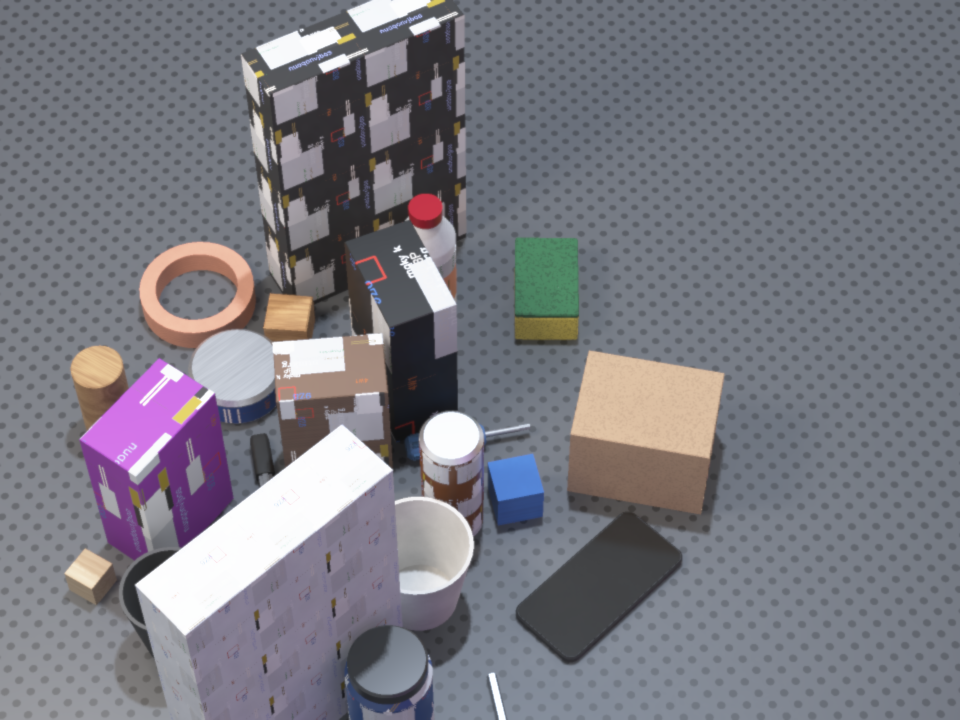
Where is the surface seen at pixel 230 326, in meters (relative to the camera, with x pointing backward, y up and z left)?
(-2.006, 0.031, 0.228)

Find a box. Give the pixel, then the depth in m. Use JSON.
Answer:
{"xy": [332, 393], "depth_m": 1.795}

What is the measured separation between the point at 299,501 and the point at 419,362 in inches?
12.96

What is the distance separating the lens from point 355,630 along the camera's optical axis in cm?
171.0

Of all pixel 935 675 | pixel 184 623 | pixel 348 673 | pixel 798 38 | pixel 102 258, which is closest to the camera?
pixel 184 623

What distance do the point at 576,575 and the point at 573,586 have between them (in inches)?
0.43

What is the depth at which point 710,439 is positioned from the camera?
1.85 m

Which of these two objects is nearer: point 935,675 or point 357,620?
point 357,620

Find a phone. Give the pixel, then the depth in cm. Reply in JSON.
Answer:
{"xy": [598, 586], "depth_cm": 186.0}

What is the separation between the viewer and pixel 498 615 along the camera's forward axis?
1.85 metres

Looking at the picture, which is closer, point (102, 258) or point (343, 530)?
point (343, 530)

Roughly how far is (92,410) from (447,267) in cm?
34.0

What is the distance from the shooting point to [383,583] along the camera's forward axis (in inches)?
66.67

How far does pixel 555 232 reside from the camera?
2.09 m

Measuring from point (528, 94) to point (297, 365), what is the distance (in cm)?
50.7

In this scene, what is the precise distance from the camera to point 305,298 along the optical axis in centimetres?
199.7

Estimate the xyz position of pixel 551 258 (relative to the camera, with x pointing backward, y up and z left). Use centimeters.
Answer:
(-202.2, 9.4, -6.6)

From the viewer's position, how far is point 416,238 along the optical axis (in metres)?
1.86

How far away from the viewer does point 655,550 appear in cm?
188.1
